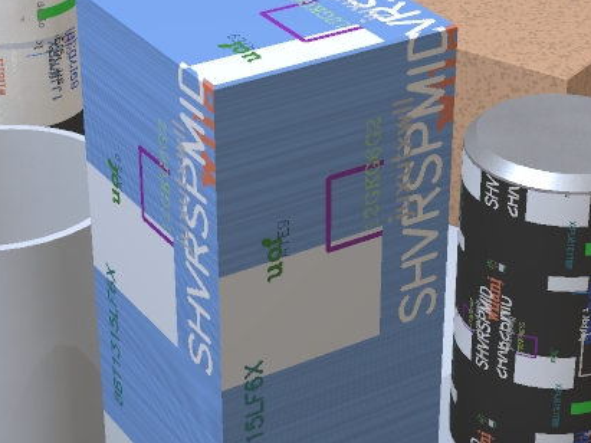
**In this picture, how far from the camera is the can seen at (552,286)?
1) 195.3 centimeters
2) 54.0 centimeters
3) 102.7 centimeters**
2

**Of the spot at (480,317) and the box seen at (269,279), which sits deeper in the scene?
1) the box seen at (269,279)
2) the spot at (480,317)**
2

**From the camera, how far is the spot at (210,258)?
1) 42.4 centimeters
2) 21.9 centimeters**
1

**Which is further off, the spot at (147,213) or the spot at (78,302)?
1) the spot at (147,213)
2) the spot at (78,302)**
2

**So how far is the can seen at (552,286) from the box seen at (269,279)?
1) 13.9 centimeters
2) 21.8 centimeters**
1

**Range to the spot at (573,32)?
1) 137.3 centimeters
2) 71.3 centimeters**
2

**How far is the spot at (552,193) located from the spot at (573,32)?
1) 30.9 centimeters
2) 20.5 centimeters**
2

